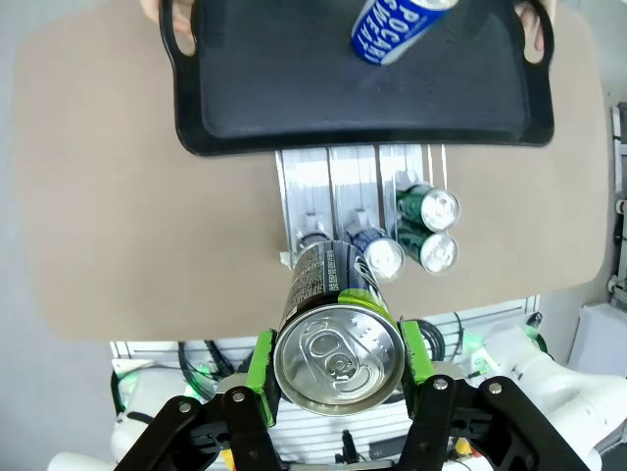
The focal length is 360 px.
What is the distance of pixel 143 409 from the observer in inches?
22.48

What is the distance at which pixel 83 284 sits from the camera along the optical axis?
532mm

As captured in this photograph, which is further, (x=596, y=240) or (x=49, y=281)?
(x=596, y=240)

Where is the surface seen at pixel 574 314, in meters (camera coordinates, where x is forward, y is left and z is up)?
(1.660, -1.542, -0.442)

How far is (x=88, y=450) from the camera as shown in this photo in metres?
1.637

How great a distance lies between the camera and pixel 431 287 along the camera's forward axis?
0.578 m

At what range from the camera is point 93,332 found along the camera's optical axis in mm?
552

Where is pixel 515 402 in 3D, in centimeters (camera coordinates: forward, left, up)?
(8.3, -5.8, -4.7)

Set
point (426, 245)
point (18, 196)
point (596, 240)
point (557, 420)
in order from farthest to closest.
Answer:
point (596, 240) → point (18, 196) → point (557, 420) → point (426, 245)

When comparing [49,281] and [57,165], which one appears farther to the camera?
[49,281]

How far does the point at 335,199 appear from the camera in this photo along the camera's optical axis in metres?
0.527

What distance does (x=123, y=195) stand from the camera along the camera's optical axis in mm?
507

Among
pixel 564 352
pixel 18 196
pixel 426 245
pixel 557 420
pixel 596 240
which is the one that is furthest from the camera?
pixel 564 352

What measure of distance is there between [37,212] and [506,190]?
835mm

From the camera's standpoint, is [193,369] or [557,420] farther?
[193,369]

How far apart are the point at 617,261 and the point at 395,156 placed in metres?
2.117

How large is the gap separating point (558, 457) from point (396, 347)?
2.70 inches

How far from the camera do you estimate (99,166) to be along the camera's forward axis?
493mm

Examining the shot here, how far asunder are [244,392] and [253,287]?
45.6cm

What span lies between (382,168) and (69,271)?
0.563 meters

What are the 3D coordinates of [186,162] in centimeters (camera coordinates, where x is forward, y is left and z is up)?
(50.5, 19.1, 11.6)

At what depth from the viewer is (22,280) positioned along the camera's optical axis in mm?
1392

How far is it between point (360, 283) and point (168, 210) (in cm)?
44.3
